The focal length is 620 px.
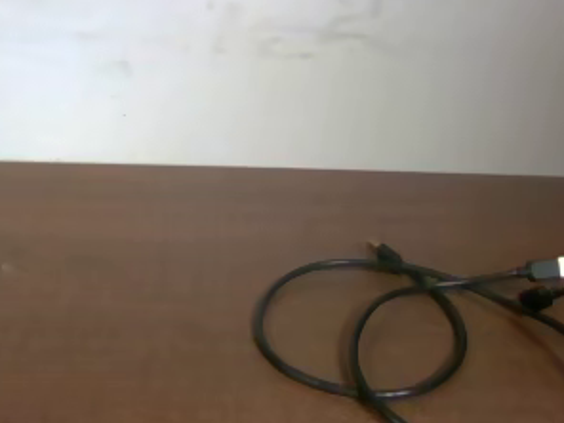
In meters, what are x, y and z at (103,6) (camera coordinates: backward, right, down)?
(-0.551, -0.159, -0.182)

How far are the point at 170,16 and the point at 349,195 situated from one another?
0.757 ft

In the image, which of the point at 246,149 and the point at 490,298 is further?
the point at 246,149

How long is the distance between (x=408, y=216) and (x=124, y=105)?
0.29m

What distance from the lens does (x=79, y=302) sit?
40.7 centimetres

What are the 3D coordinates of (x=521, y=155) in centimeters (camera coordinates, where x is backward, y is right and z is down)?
(-64.9, 24.2, -5.6)

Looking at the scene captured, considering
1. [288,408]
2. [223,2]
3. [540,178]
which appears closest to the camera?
[288,408]

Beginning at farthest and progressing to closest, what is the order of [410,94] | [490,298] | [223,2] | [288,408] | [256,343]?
[410,94] > [223,2] > [490,298] > [256,343] > [288,408]

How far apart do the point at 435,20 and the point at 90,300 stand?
1.293ft

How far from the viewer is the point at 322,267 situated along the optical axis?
46.8 cm

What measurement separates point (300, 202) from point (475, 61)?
0.21 metres

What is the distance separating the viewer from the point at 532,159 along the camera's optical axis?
0.65 metres

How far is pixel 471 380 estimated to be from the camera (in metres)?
0.37

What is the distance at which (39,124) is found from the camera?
59.4cm

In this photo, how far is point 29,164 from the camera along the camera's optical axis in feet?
1.98

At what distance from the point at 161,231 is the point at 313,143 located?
19.7 centimetres

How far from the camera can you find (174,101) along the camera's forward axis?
0.59m

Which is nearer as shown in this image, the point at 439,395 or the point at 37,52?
the point at 439,395

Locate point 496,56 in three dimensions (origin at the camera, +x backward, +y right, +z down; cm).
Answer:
(-60.0, 19.9, -14.4)

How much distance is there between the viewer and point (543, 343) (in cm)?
40.5

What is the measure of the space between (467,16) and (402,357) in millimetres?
346

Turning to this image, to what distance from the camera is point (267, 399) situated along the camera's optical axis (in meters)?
0.34

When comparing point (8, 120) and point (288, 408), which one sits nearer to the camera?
point (288, 408)
